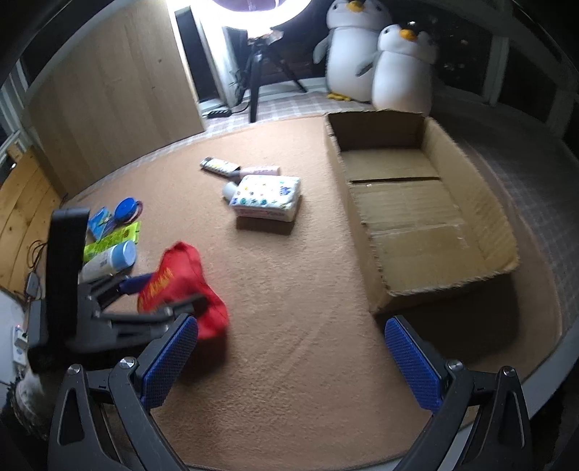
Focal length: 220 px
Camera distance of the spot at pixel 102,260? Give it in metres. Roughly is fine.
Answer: 0.24 m
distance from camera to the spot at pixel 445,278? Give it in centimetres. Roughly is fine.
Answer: 19 cm
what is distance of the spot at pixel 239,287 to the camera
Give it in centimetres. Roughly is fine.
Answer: 23 cm
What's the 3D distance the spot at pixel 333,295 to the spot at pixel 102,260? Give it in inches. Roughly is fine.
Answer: 13 in
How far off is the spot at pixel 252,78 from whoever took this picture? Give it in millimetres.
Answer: 352 mm
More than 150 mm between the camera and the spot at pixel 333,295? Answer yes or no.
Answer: Yes
